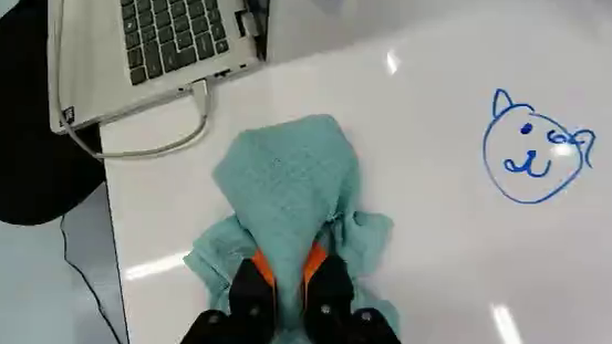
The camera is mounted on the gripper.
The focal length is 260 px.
Operator: What does the blue cat-face drawing measure across?
Robot: I'd estimate 7.2 centimetres.
Operator: If I'm looking through this camera, how far away is the green towel?
Robot: Maybe 15.6 centimetres.
Operator: Work out how far the blue cat-face drawing located at (532, 157) is from the green towel located at (287, 177).
Robot: Around 19.7 centimetres, point to point.
